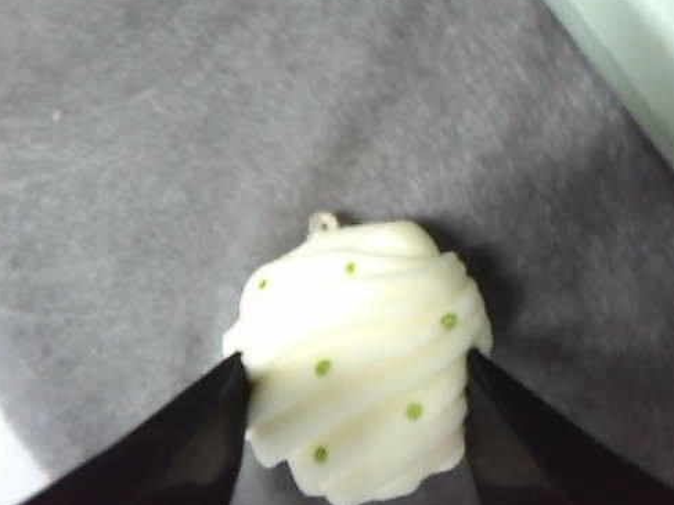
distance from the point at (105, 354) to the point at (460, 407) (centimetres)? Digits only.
8.5
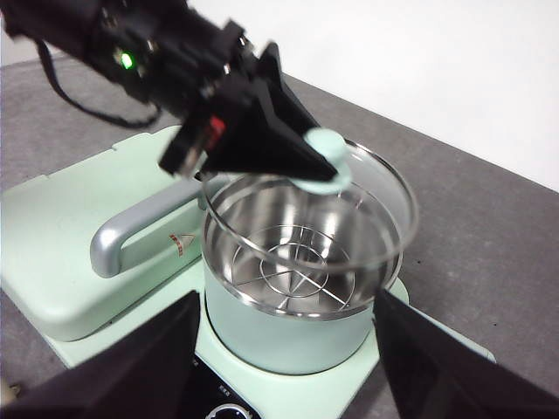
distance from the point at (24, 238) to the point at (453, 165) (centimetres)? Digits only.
59.7
